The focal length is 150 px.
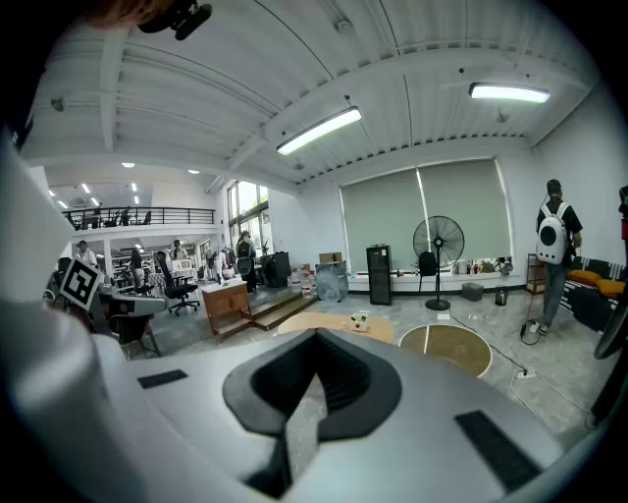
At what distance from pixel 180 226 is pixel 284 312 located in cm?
653.0

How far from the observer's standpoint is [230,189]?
645.2cm

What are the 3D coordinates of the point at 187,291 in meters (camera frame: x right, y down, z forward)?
(-2.412, 0.700, 2.220)

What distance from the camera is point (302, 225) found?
157.69 inches

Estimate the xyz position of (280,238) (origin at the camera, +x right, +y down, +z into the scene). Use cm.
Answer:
(-112.5, -49.0, 449.9)

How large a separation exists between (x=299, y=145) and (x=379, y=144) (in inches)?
65.76

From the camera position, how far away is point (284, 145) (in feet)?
5.687

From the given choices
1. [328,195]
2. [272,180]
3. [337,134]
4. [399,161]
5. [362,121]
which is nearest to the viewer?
[362,121]

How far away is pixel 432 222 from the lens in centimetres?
200.1

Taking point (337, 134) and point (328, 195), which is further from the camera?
point (328, 195)

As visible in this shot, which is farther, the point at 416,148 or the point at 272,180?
the point at 272,180

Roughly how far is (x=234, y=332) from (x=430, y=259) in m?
3.753

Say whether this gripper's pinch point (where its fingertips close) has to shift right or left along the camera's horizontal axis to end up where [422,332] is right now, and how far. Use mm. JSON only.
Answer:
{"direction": "right", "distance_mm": 858}

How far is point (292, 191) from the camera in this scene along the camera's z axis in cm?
371.9

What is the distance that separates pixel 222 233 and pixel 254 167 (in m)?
4.850

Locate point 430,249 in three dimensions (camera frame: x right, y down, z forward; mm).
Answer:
(2352, -103, 2614)

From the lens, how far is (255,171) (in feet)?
8.988

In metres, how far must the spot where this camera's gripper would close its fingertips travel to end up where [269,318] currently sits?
2.572

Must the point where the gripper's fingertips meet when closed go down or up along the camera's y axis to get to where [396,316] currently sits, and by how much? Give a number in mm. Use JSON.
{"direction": "down", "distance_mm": 915}

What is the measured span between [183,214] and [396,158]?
8.333m

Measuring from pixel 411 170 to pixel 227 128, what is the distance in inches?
136.37

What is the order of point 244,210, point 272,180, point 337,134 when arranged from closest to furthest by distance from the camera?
1. point 337,134
2. point 272,180
3. point 244,210

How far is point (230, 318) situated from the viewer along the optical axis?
89.23 inches

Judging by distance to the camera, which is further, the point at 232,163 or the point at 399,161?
the point at 399,161

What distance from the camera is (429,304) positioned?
2.115m

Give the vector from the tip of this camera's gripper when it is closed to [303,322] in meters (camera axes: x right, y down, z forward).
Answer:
(-0.118, 0.627, 1.275)

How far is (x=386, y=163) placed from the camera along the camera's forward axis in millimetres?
2690
